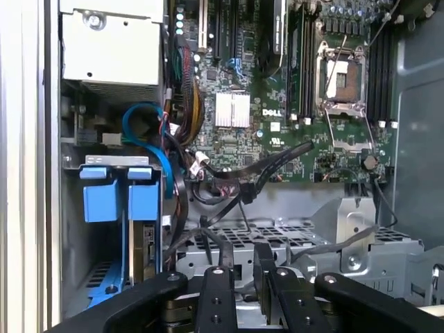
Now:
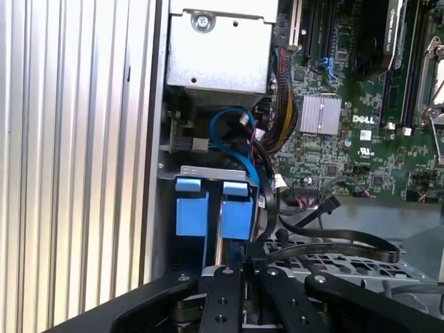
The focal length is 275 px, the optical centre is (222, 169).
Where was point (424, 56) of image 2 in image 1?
[316, 57]
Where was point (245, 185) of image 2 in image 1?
[149, 169]
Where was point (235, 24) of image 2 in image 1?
[125, 23]
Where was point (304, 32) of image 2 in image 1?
[211, 36]
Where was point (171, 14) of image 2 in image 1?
[61, 13]
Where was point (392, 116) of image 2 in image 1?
[294, 108]
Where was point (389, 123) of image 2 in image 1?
[292, 115]
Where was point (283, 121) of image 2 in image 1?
[191, 114]
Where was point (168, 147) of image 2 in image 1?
[74, 140]
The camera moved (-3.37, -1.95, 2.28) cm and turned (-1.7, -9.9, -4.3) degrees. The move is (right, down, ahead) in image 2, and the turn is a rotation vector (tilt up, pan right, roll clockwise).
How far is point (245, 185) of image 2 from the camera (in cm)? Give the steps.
Same point in image 1: (149, 169)
Lens distortion: small
Corrected for the turn = (149, 169) rotated by (1.7, 9.9, 4.3) degrees = (199, 157)
Disparity in x = 199 - 245 = -46 px
Pixels from centre = 199 - 222 = -23 px
Depth = (focal length · move right - pixels from centre · move ahead) / disparity = (275 · (-3.37) - (-23) · 2.28) / (-46) = (-926.75 - (-52.44)) / (-46) = -874.31 / (-46) = 19.0 cm
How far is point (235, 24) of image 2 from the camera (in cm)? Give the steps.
Same point in image 1: (125, 23)
Lens distortion: small
Corrected for the turn = (125, 23) rotated by (1.7, 9.9, 4.3) degrees = (186, 14)
Disparity in x = 186 - 235 = -49 px
Pixels from centre = 186 - 222 = -36 px
Depth = (focal length · move right - pixels from centre · move ahead) / disparity = (275 · (-3.37) - (-36) · 2.28) / (-49) = (-926.75 - (-82.08)) / (-49) = -844.67 / (-49) = 17.2 cm
